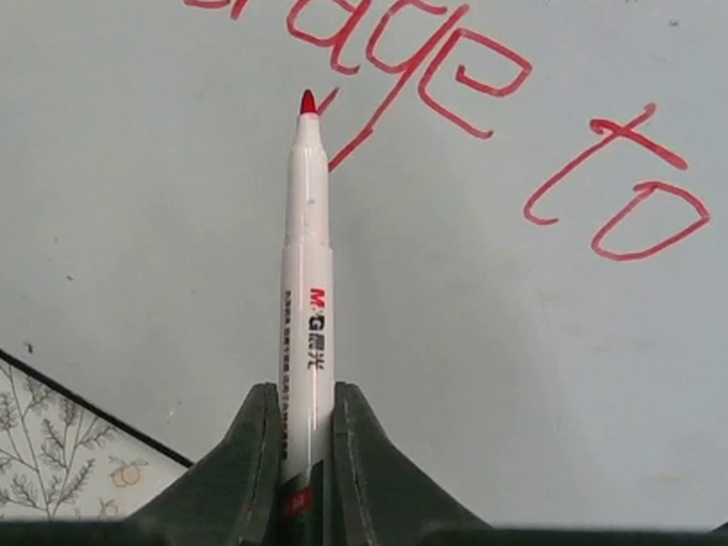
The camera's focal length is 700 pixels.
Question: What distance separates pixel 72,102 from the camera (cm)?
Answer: 24.9 cm.

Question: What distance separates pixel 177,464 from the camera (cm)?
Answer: 35.0 cm.

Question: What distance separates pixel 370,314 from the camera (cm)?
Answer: 25.8 cm.

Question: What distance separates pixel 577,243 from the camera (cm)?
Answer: 22.1 cm.

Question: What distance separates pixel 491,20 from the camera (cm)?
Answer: 19.4 cm.

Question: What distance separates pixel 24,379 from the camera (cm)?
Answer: 34.2 cm.

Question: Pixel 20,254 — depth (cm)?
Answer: 29.6 cm.

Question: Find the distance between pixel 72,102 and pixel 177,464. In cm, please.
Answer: 19.0 cm.

